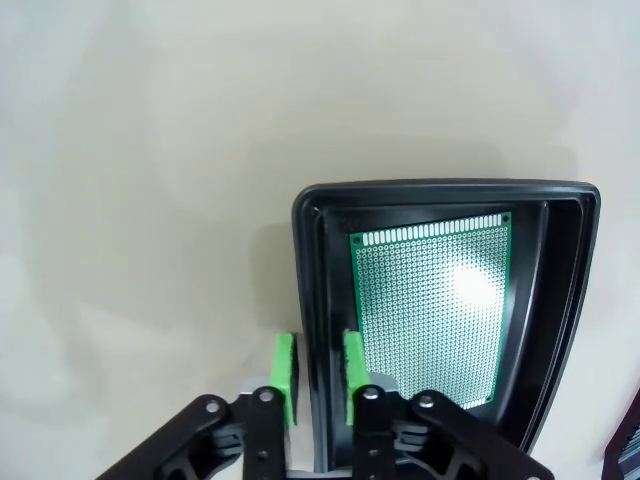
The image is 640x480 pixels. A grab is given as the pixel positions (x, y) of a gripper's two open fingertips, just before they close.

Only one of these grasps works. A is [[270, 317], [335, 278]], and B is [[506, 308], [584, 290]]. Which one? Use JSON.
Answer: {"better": "B", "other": "off_balance"}

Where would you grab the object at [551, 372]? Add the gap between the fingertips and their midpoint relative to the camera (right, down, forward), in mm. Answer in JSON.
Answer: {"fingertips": [[488, 222], [490, 140]], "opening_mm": 37, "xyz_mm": [74, -27, 145]}

